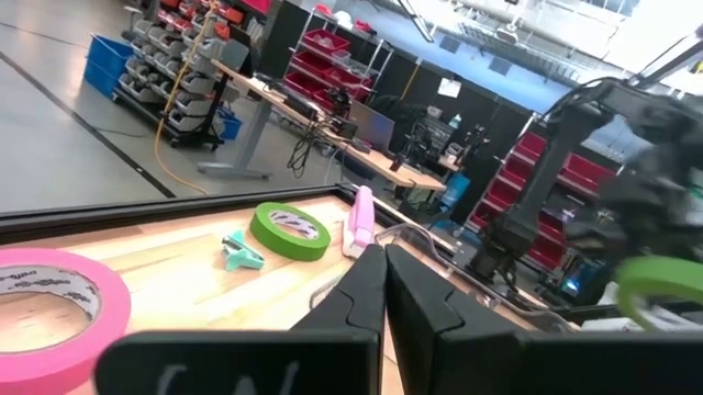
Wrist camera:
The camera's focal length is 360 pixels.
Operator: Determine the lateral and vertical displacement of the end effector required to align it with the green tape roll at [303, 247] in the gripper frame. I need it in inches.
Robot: 3.2 to the left, 6.8 down
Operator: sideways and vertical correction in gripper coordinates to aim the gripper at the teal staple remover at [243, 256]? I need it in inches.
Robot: 5.5 to the left, 5.8 down
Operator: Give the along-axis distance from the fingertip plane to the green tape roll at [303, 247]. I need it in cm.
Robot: 34.4
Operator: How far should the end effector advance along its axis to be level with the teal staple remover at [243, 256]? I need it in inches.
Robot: 10.6
